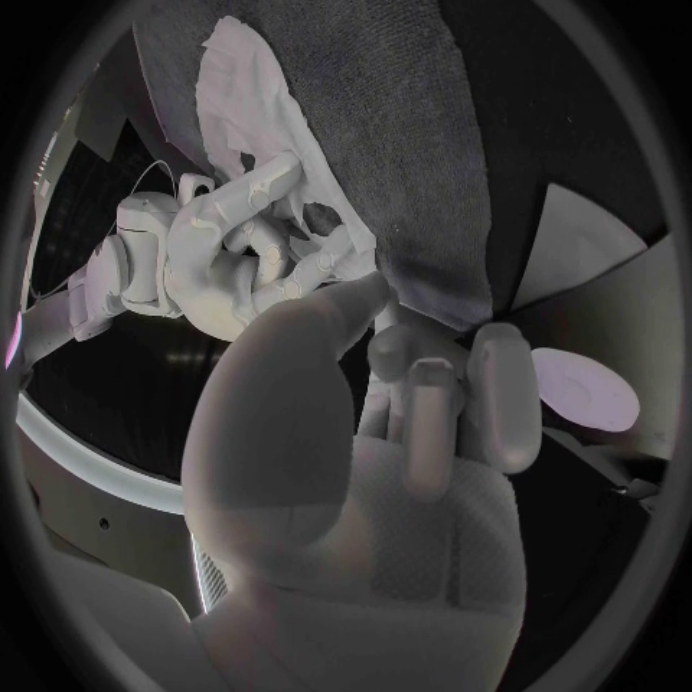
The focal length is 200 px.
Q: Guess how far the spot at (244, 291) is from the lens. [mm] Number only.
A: 150
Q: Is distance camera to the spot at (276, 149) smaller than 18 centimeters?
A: Yes.
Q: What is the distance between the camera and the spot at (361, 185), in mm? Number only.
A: 89
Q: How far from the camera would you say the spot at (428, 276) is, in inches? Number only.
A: 4.6
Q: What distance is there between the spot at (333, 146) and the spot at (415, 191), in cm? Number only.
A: 4.4
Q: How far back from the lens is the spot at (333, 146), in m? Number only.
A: 0.076
